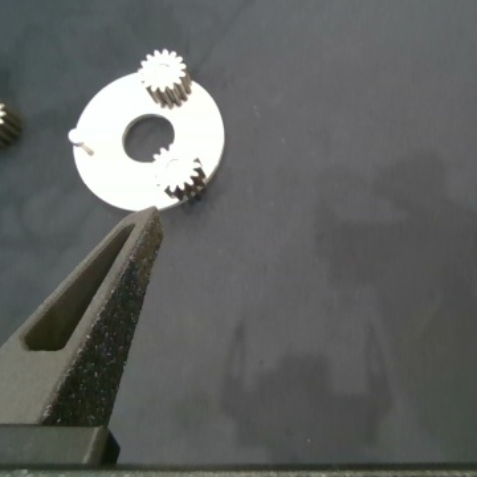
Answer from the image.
How wide do my fingers need to spread to hold the gear at pixel (166, 78) in cm?
3.8 cm

Please tell me the depth of the gear at pixel (166, 78) as seen from the camera. I need it in cm.
37.4 cm

